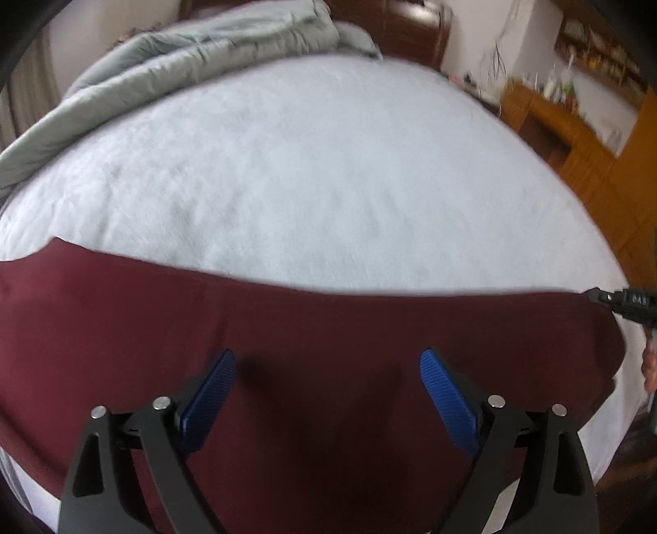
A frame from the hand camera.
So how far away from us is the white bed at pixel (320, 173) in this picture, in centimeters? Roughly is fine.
28 centimeters

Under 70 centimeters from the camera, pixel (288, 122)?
yep

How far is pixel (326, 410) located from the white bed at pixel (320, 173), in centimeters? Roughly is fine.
25 centimeters

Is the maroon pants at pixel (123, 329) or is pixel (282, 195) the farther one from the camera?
pixel (282, 195)

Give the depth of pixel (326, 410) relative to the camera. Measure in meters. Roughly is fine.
0.13 meters

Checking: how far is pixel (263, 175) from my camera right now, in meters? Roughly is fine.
0.27 meters

